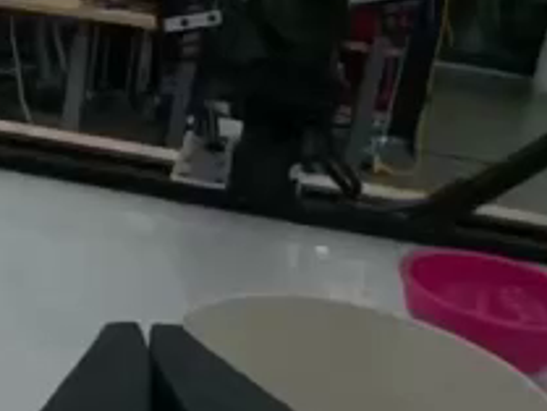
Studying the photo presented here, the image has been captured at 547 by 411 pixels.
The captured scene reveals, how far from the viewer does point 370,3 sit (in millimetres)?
588

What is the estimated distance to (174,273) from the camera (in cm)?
60.8

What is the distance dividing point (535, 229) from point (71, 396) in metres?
0.798

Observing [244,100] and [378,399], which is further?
[244,100]

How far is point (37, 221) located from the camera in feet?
2.129

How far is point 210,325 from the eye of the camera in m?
0.409

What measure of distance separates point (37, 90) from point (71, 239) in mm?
2785

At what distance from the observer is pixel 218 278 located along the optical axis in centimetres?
61.4

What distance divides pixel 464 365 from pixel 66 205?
386 millimetres

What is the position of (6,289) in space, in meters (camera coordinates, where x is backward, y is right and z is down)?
(-0.528, -0.173, 0.054)

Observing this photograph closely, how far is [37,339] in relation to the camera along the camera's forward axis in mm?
478

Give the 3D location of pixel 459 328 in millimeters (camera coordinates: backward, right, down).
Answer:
(-519, 102, 71)

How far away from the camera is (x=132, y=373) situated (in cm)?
8.9

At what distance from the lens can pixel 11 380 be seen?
1.410 feet

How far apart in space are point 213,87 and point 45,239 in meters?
0.226

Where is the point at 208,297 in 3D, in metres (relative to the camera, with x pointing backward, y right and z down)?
(-0.581, -0.046, 0.062)

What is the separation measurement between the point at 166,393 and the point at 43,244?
0.549m

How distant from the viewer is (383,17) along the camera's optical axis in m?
0.598

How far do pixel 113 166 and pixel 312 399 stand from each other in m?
0.398
